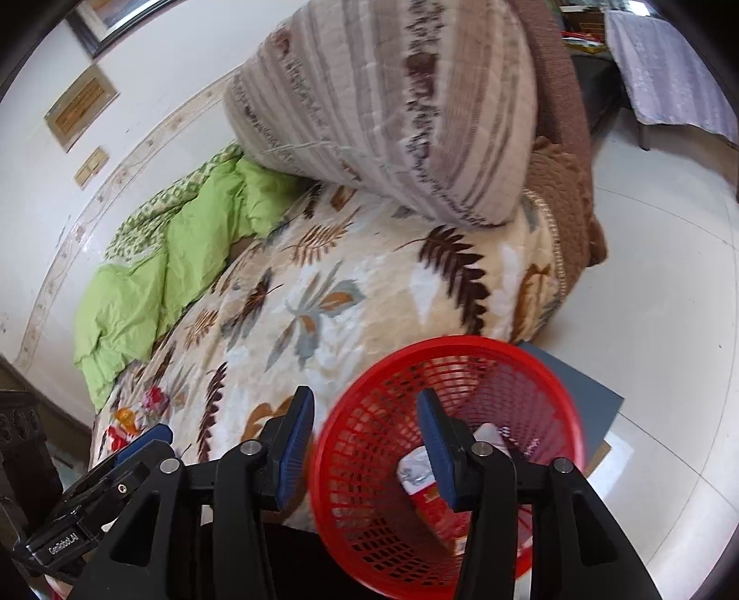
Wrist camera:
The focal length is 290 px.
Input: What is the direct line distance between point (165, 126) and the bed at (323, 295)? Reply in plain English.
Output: Approximately 41.9 inches.
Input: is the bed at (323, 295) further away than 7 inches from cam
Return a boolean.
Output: true
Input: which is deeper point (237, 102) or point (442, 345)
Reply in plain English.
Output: It's point (237, 102).
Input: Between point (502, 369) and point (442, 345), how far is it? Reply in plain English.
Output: It comes to 2.2 inches.
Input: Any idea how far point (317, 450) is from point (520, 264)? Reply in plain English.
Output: About 11.5 inches apart.
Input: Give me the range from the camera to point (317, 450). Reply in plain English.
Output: It's roughly 8.8 inches from the lens.
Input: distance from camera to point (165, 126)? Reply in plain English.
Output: About 27.6 inches.
